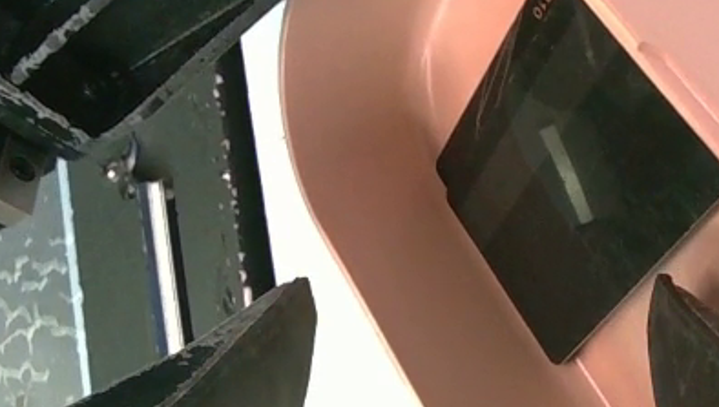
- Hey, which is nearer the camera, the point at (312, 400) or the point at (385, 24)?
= point at (385, 24)
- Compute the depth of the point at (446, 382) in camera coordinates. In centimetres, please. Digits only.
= 17.2
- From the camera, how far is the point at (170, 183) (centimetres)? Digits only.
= 38.0
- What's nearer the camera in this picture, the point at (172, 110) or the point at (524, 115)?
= point at (524, 115)
